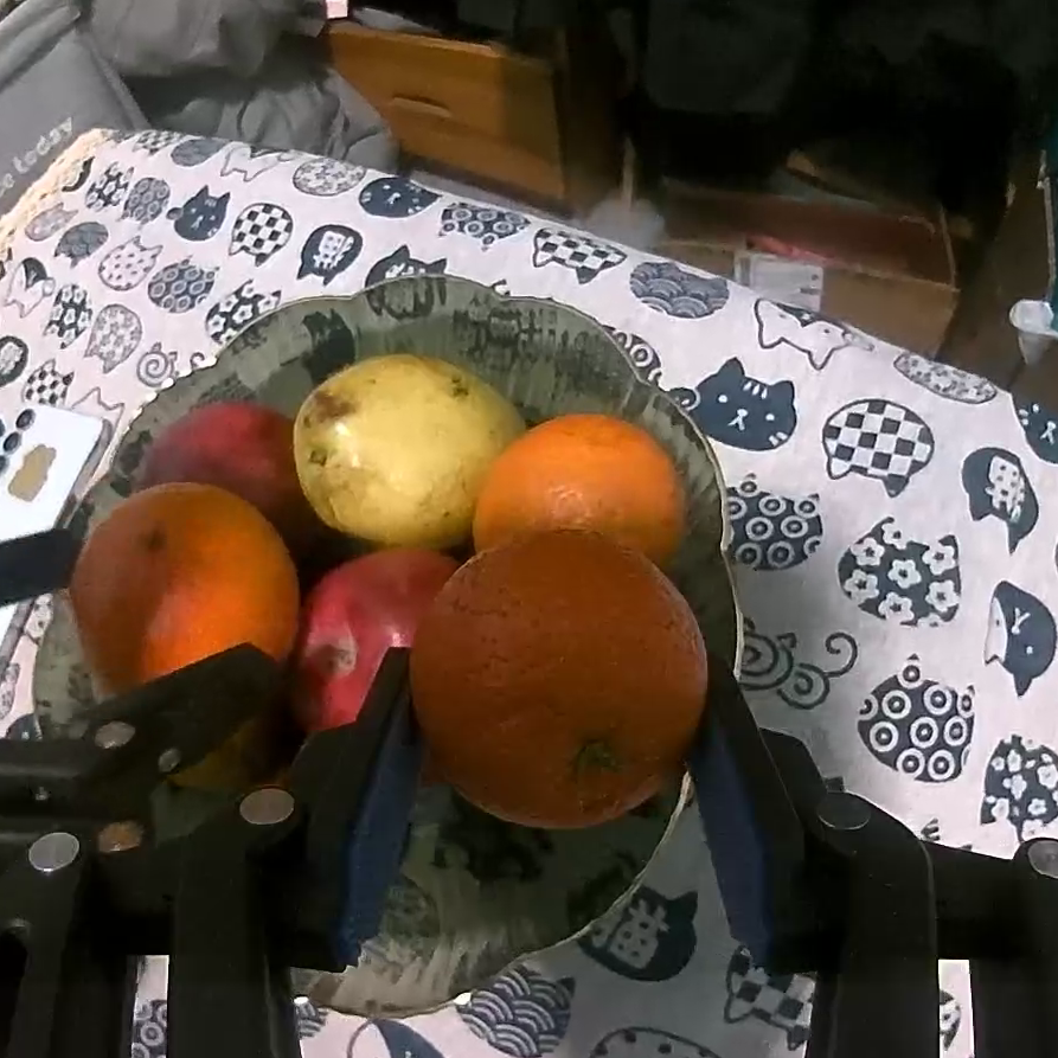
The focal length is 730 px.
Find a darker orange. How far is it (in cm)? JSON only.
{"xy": [562, 678], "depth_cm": 8.9}
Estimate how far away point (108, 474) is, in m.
0.245
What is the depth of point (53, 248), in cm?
35.6
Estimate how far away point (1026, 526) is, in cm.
21.8
